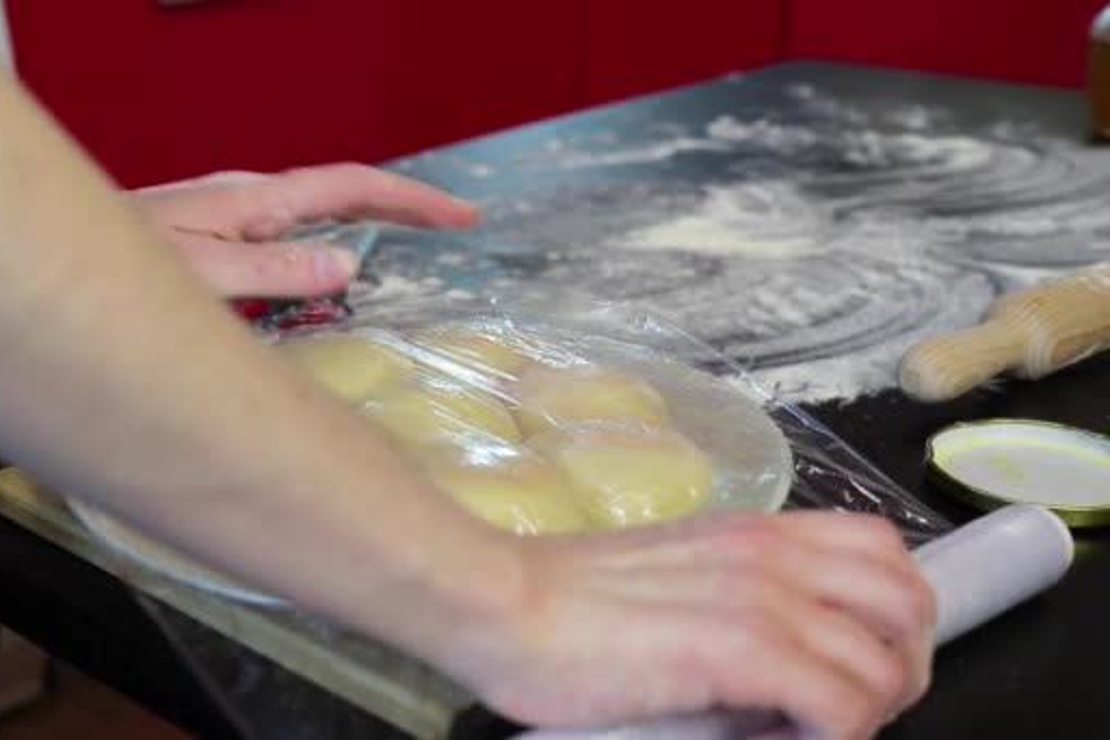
I'm about to grab the rolling pin handle. How wide is it?
(a) 1.4 inches (b) 1.0 inches
Answer:
(b) 1.0 inches
From where this photo was taken, how far away is the rolling pin handle?
(a) 37.9 inches (b) 21.7 inches
Answer:
(a) 37.9 inches
What's the physical length of the pale yellow dough at x=630, y=470?
(a) 2.8 inches (b) 5.6 inches
Answer:
(a) 2.8 inches
How far into the scene is the pale yellow dough at x=630, y=470, counting from the camera?
(a) 15.1 inches (b) 33.1 inches (c) 72.9 inches
Answer:
(b) 33.1 inches
